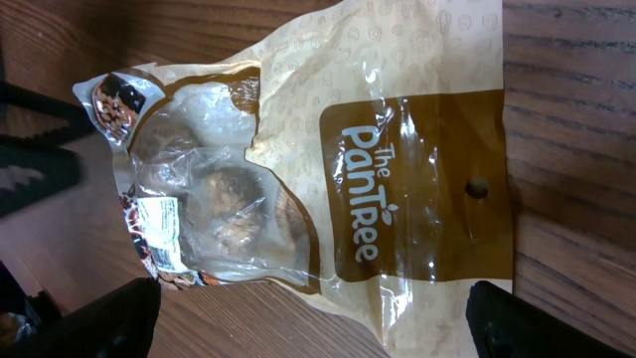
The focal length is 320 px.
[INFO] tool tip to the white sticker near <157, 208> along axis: 3.5 inches
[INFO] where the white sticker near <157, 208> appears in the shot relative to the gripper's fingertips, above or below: Above
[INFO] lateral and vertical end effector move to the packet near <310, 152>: 0.1 inches left, 1.0 inches up
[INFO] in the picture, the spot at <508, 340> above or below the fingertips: Below
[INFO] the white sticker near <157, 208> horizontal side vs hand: Left
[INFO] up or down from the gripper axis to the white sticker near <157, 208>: Down
